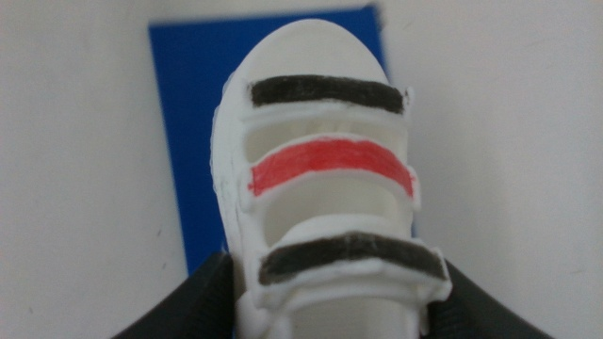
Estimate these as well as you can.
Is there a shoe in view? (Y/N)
Y
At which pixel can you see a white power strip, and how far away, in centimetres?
not found
